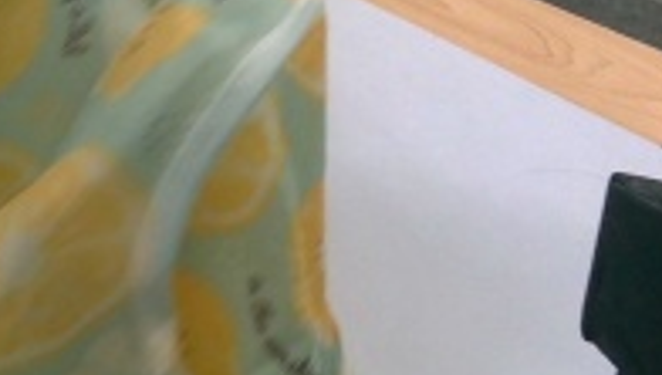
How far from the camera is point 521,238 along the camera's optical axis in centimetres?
34.7

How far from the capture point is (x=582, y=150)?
38.0cm

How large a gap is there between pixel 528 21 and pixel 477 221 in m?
0.19

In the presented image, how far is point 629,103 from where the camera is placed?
1.458 ft

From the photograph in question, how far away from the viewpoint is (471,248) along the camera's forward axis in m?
0.34

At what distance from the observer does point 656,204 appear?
92 millimetres

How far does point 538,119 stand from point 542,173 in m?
0.04

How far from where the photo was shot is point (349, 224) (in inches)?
13.65

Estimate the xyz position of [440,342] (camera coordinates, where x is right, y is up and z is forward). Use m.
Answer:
(0.042, -0.062, 0.311)

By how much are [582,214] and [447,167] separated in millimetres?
61

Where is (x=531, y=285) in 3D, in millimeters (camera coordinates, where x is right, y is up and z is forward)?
(82, -41, 332)

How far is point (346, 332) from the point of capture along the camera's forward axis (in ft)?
1.02

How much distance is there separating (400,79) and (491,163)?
71mm

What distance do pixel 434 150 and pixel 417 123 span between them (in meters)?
0.02

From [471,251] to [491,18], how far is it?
20.6 cm

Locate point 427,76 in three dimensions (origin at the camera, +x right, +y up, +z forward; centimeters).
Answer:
(5.0, 6.0, 41.2)

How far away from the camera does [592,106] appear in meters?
0.44

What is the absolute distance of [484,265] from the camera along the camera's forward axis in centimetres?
33.7
